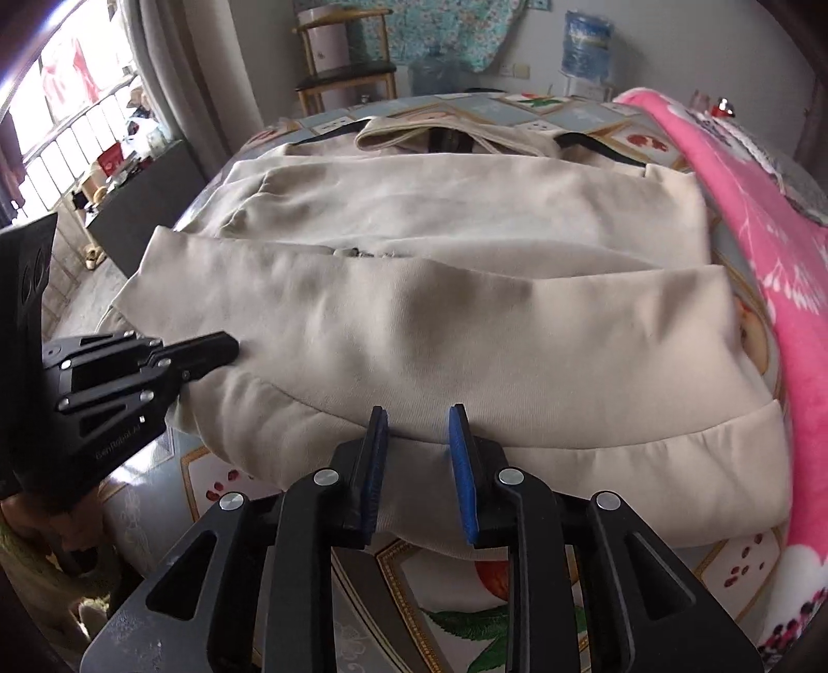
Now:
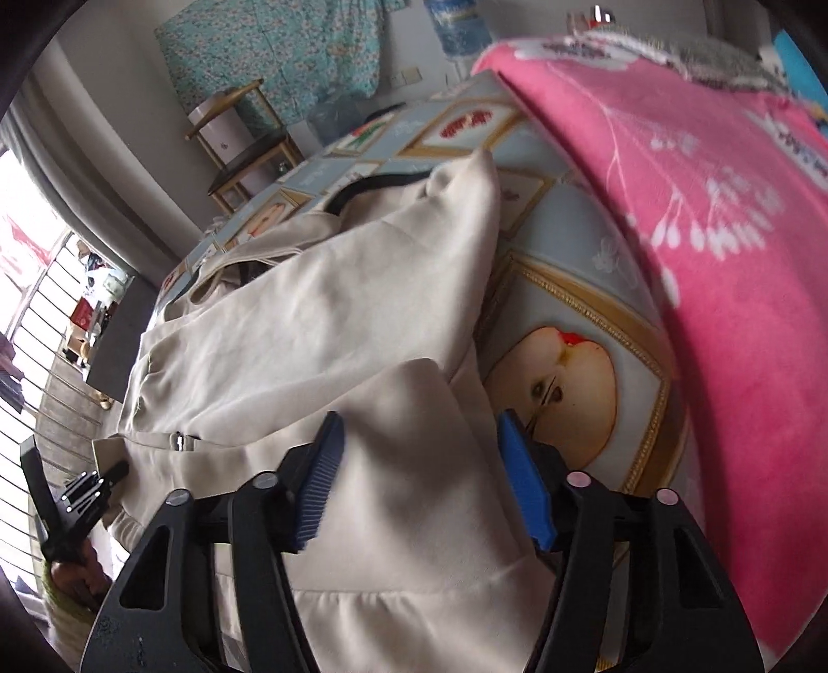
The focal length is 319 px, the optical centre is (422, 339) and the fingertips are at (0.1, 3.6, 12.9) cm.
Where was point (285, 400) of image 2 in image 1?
[582, 256]
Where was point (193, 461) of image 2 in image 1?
[433, 271]
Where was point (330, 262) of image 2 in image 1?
[585, 179]
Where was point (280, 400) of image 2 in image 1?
[574, 254]
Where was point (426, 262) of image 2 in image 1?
[668, 221]
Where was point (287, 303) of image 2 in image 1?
[532, 188]
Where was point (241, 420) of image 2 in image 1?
[517, 255]
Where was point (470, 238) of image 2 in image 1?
[700, 223]
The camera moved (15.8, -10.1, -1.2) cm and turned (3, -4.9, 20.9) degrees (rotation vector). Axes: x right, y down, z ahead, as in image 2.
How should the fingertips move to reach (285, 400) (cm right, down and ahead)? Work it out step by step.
Match in image 1: (582, 256)
Lens distortion: too large to triangulate
Depth ≈ 15.7 cm
Right of the camera ≈ -7.3 cm
Down from the camera ≈ 3.2 cm
Offset = (right, down, depth) - fingertips = (-7.3, 3.2, 15.7) - (0.1, 3.6, 12.9) = (-7.4, -0.4, 2.8) cm
Between the fingers? no
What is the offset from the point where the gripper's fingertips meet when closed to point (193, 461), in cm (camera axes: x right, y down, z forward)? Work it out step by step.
Match in image 1: (433, 271)
Lens distortion: too large to triangulate
Depth ≈ 16.2 cm
Right of the camera ≈ -15.5 cm
Down from the camera ≈ 8.2 cm
Offset = (right, down, depth) - fingertips = (-15.5, 8.2, 16.2) - (0.1, 3.6, 12.9) = (-15.6, 4.6, 3.3) cm
Between the fingers? no
